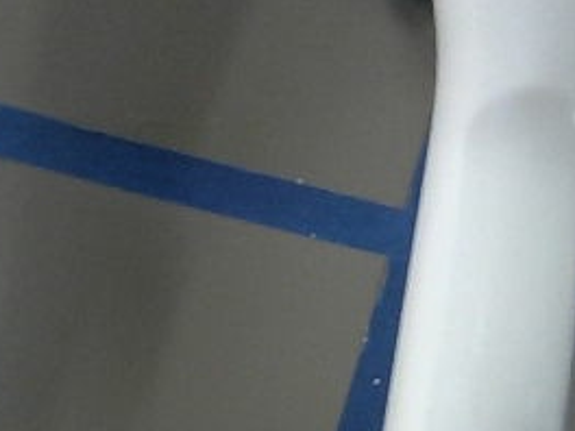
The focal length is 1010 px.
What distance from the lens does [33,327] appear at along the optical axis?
0.198 meters

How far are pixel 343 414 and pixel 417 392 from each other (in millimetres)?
65

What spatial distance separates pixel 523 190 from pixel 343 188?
0.062 meters

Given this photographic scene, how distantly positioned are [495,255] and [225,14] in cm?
7.8

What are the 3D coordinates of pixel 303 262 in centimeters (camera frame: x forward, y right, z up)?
(19.8, 0.3, -0.9)

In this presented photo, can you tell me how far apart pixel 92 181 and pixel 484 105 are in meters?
0.086

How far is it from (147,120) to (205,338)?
44 millimetres

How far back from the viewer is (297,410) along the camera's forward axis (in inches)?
7.98

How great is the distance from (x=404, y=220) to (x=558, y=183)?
60 mm

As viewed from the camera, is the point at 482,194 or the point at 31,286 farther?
the point at 31,286

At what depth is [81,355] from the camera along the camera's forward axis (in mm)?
199

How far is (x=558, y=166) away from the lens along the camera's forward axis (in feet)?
0.454

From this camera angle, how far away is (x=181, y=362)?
20.0 centimetres

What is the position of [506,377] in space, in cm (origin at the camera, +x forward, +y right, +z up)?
(13.8, 3.0, -2.2)

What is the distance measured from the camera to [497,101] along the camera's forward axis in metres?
0.137

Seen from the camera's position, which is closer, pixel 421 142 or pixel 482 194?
pixel 482 194

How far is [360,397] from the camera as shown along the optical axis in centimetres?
20.2

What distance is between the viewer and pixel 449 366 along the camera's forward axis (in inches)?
5.46

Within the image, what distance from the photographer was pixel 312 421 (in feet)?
0.666

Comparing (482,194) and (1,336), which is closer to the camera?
(482,194)

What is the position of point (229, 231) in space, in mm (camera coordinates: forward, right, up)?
(197, -11, -3)
